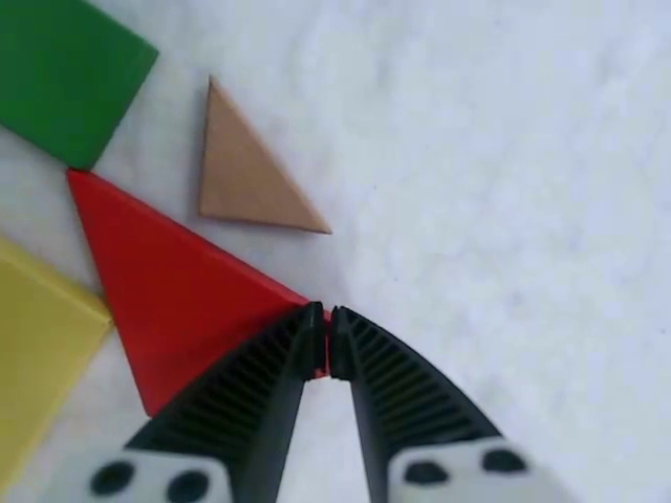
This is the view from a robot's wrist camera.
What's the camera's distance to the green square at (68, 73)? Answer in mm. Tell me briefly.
Looks like 112 mm.
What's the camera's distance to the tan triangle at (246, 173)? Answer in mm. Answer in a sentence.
I'd estimate 121 mm.
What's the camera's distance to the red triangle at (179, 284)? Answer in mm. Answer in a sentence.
That's 122 mm.
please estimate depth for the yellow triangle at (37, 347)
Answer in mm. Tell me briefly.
Maybe 124 mm.
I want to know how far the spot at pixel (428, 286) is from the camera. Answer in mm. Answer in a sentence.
I'd estimate 138 mm.
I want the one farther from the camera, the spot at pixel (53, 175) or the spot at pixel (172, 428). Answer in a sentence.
It's the spot at pixel (53, 175).
